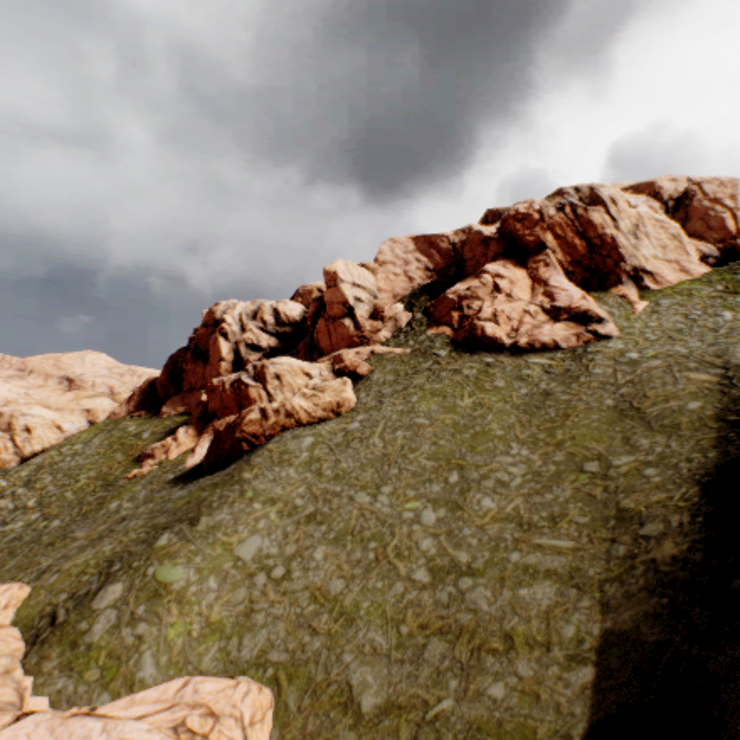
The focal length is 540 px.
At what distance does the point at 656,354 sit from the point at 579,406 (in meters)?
8.09

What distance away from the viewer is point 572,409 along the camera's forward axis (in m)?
32.8

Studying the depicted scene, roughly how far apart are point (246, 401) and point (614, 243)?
115 feet

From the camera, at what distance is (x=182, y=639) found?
22395mm

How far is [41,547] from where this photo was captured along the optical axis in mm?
35388

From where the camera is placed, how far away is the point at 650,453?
25.8 meters

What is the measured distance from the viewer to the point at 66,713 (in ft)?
51.1

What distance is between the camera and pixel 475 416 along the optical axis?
34.5 meters

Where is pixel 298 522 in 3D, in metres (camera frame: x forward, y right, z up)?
(28.03, -3.62, -7.80)

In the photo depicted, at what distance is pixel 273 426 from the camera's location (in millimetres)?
36403

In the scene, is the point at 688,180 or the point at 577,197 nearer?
the point at 577,197

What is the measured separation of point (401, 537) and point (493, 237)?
1358 inches

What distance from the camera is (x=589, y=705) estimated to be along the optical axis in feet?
50.8

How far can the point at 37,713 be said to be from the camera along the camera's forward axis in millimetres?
15346

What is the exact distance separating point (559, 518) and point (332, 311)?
3273 centimetres

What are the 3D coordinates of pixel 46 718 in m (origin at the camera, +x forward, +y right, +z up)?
(15.12, -8.73, -9.43)

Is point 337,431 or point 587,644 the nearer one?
point 587,644

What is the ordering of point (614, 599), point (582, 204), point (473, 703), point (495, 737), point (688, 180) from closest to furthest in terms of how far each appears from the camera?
point (495, 737) → point (473, 703) → point (614, 599) → point (582, 204) → point (688, 180)

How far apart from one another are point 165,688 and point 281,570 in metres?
6.84

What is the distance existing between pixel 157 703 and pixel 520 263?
42876 millimetres

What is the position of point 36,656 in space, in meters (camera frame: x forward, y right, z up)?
(22.50, -13.43, -11.55)

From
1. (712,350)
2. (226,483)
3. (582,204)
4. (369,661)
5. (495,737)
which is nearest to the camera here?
(495,737)

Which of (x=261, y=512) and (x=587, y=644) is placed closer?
(x=587, y=644)
